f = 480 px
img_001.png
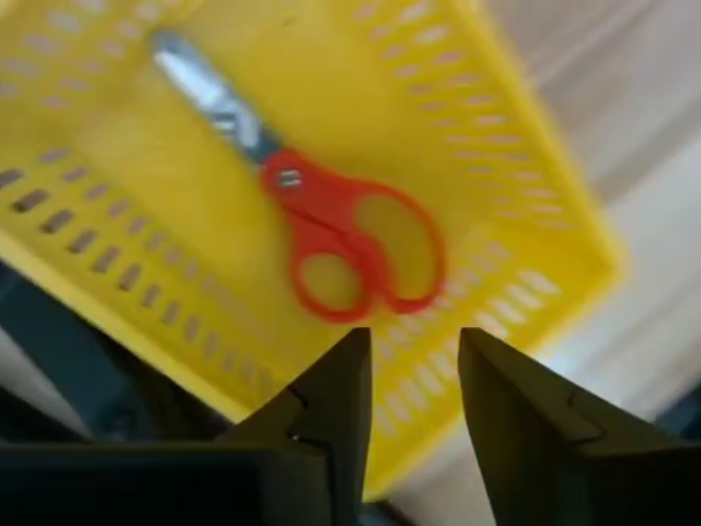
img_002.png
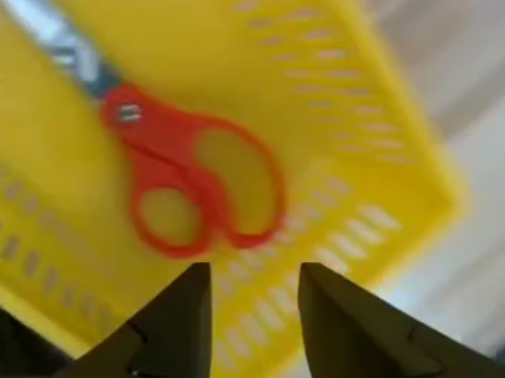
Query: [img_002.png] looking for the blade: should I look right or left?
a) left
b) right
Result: a
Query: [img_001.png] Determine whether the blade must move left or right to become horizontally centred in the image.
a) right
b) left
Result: a
